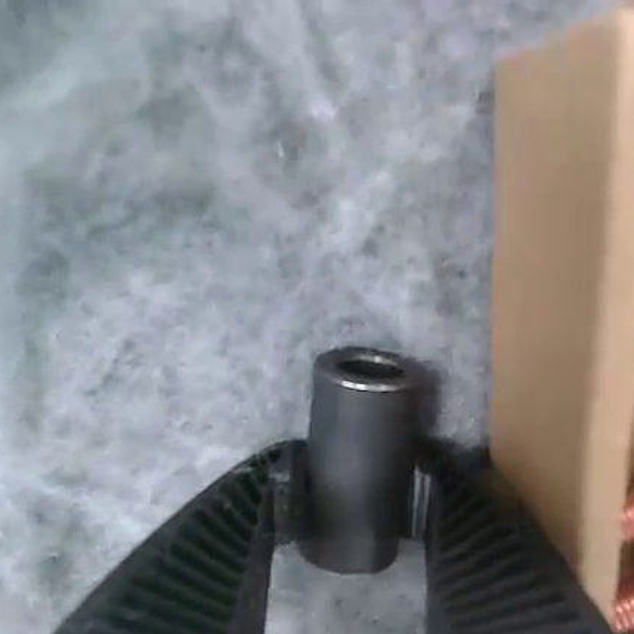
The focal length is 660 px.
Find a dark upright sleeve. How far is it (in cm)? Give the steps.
Pixel: (362, 454)
Endpoints: (340, 572), (375, 351)
Apparent size = √((375 − 340)² + (572 − 351)²) = 224 px
Real size ≈ 3.9 cm
Distance = focal length × real size / apparent size = 660 × 3.9 / 224 = 11.5 cm
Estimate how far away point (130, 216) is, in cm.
11.2
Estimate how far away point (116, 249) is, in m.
0.114
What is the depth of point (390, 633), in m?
0.141
